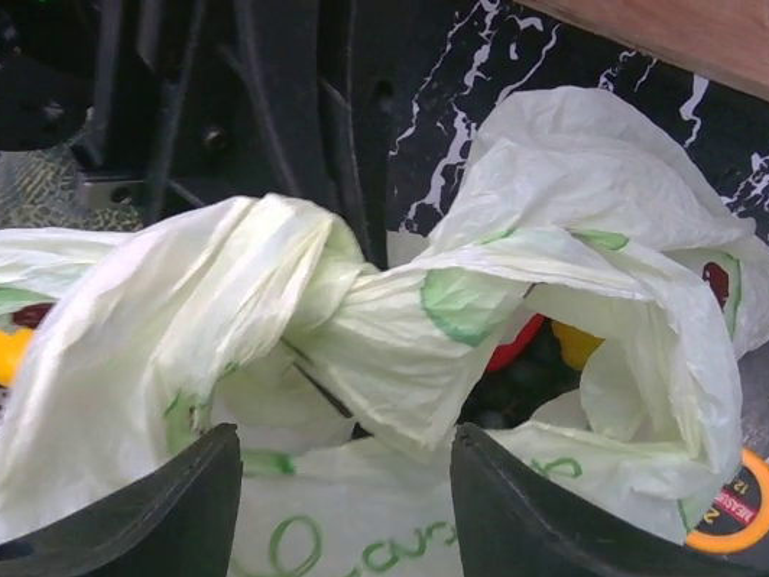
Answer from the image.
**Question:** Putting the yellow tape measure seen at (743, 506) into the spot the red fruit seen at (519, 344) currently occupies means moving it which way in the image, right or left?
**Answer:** left

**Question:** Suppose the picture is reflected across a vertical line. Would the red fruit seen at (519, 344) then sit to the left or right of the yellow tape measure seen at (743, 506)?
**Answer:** right

